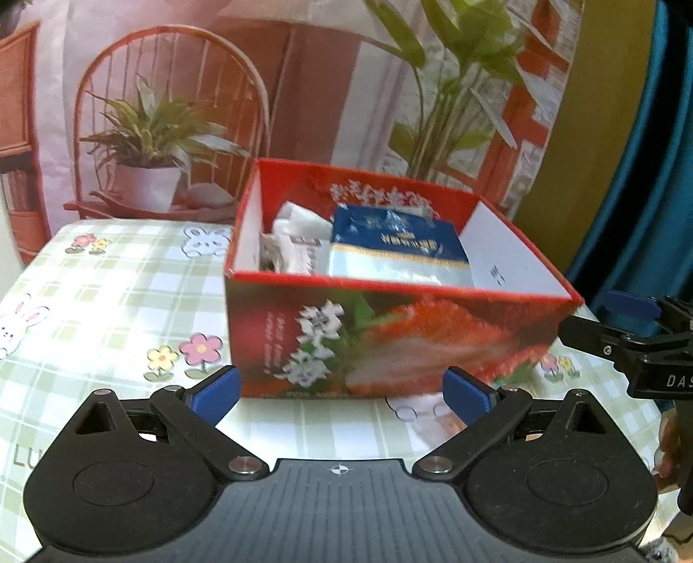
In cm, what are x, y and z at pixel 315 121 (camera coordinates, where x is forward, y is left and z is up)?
(46.2, 4.6, 26.2)

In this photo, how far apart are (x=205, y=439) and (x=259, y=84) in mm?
492

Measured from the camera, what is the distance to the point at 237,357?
223 mm

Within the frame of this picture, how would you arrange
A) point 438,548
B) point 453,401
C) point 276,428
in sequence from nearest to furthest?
1. point 438,548
2. point 453,401
3. point 276,428

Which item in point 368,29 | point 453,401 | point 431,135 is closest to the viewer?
point 453,401

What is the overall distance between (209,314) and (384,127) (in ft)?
1.302

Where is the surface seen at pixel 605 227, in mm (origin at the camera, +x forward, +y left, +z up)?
(581, -636, 145)

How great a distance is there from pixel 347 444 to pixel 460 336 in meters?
0.127

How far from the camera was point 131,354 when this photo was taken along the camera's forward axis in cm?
26.2

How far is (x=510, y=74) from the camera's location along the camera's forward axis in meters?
0.407

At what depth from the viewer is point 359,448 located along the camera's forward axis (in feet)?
0.794

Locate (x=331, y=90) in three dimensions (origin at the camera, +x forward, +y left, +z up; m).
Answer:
(0.429, 0.022, 0.303)

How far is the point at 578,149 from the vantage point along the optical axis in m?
0.514

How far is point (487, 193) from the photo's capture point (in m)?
0.566

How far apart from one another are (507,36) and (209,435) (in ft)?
2.022

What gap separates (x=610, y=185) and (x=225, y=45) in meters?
0.853

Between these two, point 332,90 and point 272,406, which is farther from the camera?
point 332,90

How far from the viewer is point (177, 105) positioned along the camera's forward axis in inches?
15.60

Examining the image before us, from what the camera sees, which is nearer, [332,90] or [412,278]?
[412,278]

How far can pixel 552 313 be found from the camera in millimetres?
247

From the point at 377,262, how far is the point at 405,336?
0.267 feet

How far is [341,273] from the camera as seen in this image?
0.270 meters

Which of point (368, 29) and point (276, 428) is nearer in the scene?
point (276, 428)
